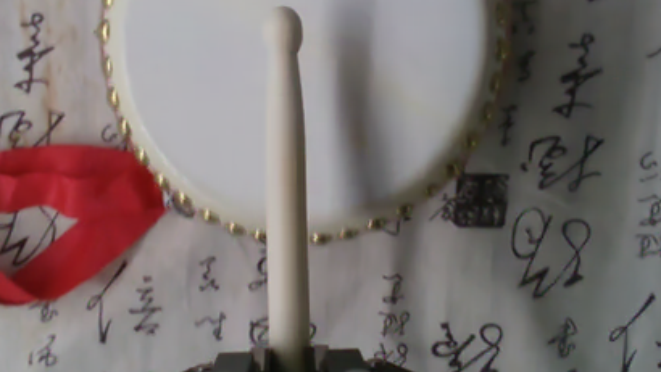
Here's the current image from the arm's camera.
Estimate the distance between the camera and the point at column 147, row 55.
28.4 cm.
Along the optical axis, what's the offset from the point at column 349, row 36 to the point at column 116, row 229?
12.8 cm.
So how far away from us is the point at column 529, row 47 in this picture?
39.2 cm.
